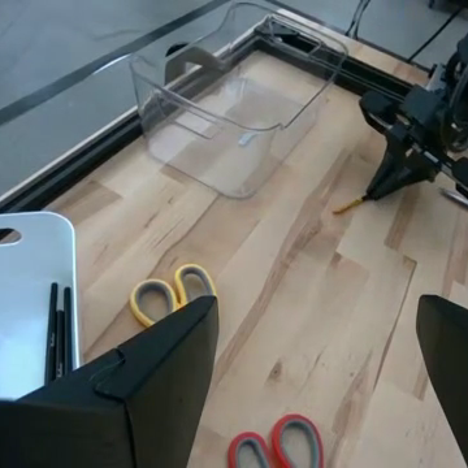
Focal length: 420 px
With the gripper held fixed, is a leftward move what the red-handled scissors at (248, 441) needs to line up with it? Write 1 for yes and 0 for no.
0
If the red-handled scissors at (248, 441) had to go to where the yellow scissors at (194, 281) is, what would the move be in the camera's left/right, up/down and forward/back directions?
Left by 6 centimeters; up by 11 centimeters; forward by 8 centimeters
